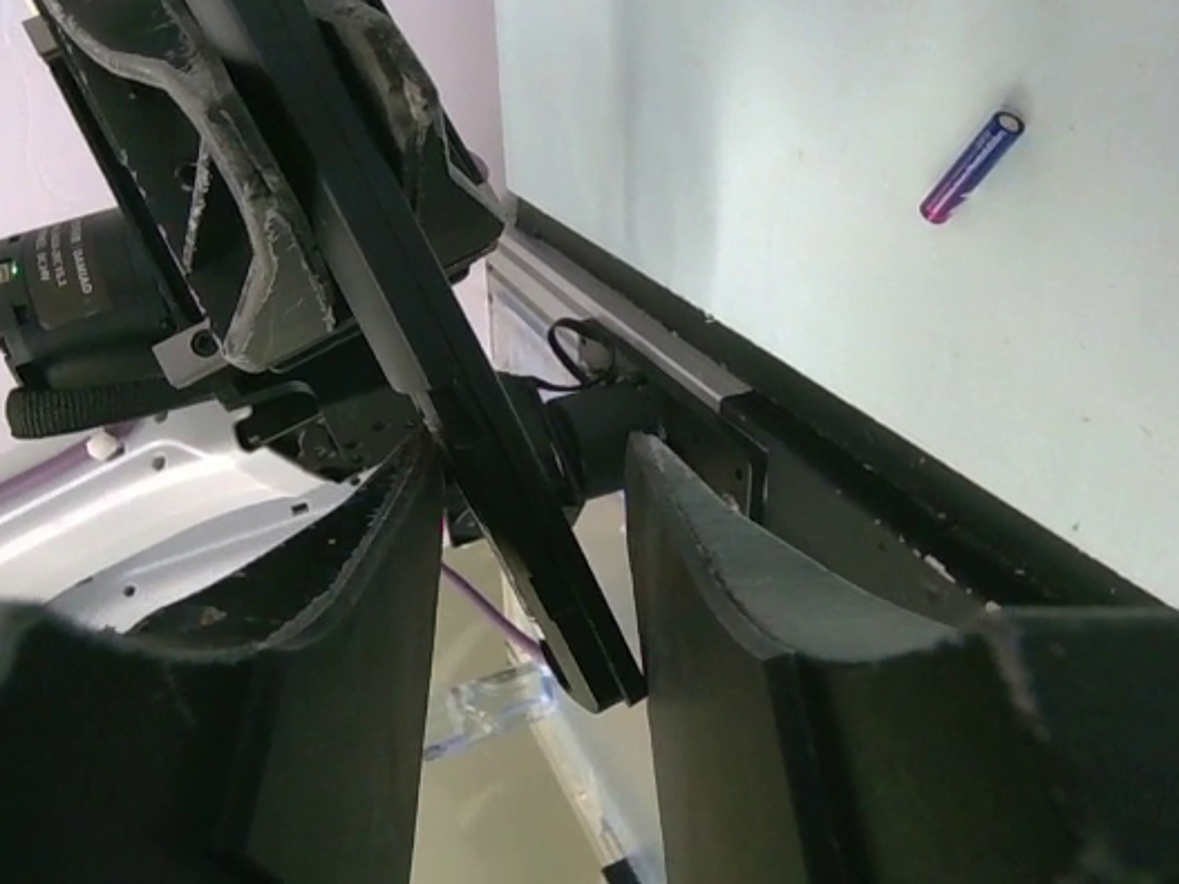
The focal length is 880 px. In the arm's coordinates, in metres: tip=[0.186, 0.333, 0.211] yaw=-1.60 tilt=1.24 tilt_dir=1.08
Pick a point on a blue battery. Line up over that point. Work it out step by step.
Blue battery: at (1005, 128)
Where the gripper would land: right of the picture
Error right in the picture ≈ -0.081 m
Error up in the picture ≈ 0.025 m
Picture right, in the arm's axes = (cos(yaw), sin(yaw)) = (cos(-1.60), sin(-1.60)) = (-0.029, -1.000)
Picture up, in the arm's axes = (-sin(yaw), cos(yaw)) = (1.000, -0.029)
Move = error right × picture right + error up × picture up = -0.081 × (-0.029, -1.000) + 0.025 × (1.000, -0.029) = (0.027, 0.080) m
New position = tip + move = (0.186, 0.333) + (0.027, 0.080) = (0.213, 0.413) m
Length of the move = √(0.027² + 0.080²) = 0.084 m
Lined up before the move (within 0.02 m)? 0.084 ≥ 0.02, so no
